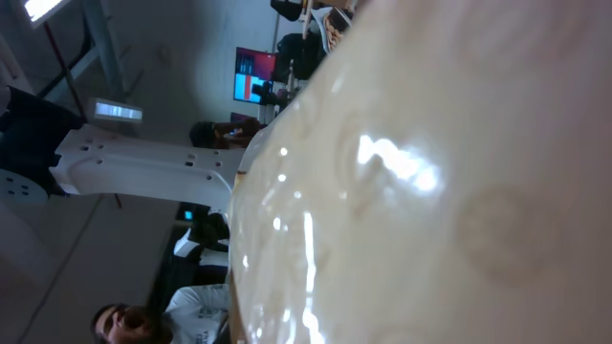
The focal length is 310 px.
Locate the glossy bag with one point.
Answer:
(420,191)

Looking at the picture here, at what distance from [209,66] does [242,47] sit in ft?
1.38

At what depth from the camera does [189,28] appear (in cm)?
323.5

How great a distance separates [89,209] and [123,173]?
4.40m

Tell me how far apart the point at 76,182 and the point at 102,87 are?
3399 millimetres

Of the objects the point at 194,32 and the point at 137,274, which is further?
the point at 137,274

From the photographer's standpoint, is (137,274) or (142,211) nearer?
(137,274)

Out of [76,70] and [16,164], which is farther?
[76,70]

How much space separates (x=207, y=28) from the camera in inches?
128.07

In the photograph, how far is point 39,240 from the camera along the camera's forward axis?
3.06 m

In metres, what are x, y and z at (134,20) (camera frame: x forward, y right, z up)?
(3.104, -1.707, 1.517)

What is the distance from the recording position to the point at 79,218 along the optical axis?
3.71 meters

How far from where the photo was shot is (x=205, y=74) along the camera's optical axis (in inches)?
134.68

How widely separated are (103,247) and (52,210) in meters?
0.74

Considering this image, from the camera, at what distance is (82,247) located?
3.67 m

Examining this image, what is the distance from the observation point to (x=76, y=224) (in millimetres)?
3646

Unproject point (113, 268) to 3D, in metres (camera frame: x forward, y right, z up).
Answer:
(3.575, -2.209, -1.145)

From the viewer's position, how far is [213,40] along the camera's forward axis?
330.4 centimetres
